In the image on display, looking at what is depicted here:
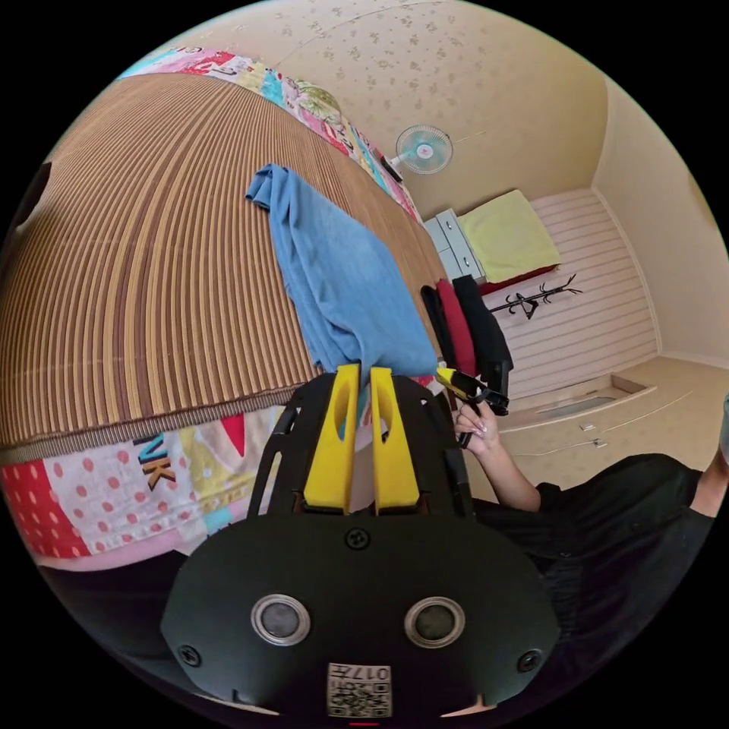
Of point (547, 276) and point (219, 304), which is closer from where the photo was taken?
point (219, 304)

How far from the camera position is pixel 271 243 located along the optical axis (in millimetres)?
261

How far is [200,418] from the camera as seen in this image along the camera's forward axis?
0.157 meters

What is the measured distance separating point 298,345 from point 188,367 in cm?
13.5

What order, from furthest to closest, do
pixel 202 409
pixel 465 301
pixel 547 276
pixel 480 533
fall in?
pixel 547 276, pixel 465 301, pixel 202 409, pixel 480 533

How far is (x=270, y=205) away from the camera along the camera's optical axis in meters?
0.244

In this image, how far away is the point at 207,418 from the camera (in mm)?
163

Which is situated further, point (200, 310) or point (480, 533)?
point (200, 310)

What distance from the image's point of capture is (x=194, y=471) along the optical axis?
146 millimetres

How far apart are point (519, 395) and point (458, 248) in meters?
2.028

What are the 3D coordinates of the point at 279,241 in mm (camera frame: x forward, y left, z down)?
(254, 123, -183)

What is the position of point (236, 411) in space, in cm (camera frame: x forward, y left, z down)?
(19.0, 13.0, 3.9)

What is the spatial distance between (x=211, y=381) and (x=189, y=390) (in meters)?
0.024

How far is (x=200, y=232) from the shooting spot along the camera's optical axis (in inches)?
6.92

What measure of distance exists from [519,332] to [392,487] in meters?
3.018

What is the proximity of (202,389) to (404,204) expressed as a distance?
152.8 cm

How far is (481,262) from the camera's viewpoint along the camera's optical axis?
2153 millimetres

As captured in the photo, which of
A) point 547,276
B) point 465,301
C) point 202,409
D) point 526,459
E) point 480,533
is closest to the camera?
point 480,533

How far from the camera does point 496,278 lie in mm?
2126

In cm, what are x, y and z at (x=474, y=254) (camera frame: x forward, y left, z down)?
(207.1, -123.4, -135.5)

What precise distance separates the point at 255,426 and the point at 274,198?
1.031ft

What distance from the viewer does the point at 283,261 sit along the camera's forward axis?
256mm
